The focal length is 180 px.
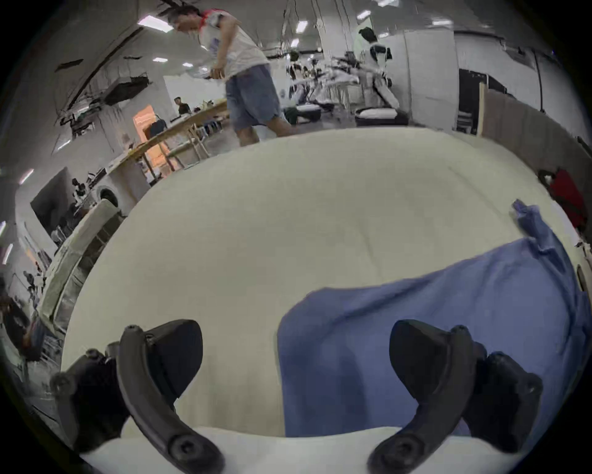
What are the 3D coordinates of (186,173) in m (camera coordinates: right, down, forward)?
(-0.496, -0.289, 0.655)

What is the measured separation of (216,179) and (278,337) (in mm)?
491

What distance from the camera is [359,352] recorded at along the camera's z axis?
4.86 inches

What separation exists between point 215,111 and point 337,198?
1438 millimetres

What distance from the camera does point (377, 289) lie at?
162 mm

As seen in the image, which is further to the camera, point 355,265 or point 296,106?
point 296,106

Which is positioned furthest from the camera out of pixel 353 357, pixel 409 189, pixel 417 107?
pixel 417 107

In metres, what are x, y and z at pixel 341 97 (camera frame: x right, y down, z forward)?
(0.986, -3.069, 2.950)

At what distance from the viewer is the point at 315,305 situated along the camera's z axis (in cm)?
16.6

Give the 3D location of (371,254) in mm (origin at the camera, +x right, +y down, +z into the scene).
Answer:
(89, 20, 197)

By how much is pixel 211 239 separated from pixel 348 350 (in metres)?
0.259

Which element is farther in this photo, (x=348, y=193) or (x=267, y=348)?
(x=348, y=193)

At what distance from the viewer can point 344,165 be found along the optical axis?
1.242 feet

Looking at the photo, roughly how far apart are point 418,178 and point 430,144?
1.060ft

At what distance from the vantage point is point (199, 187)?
478mm

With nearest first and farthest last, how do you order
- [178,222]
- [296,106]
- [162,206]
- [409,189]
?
[409,189], [178,222], [162,206], [296,106]

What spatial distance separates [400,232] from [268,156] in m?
0.463

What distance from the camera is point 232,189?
399 millimetres

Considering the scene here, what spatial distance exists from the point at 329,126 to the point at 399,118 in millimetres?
1225

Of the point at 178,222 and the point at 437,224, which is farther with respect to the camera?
the point at 178,222

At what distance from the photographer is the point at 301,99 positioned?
8.875 ft

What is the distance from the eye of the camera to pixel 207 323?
0.562 feet

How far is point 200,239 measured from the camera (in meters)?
0.288
